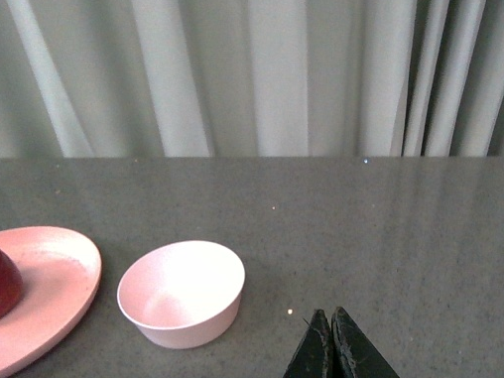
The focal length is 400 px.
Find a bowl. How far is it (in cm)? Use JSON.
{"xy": [180, 293], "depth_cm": 42.4}
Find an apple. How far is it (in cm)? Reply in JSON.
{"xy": [1, 278], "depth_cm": 38.9}
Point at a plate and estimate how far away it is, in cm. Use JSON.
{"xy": [58, 261], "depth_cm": 47.0}
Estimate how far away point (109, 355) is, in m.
0.36
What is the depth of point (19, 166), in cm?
70.1
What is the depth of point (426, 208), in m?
0.57
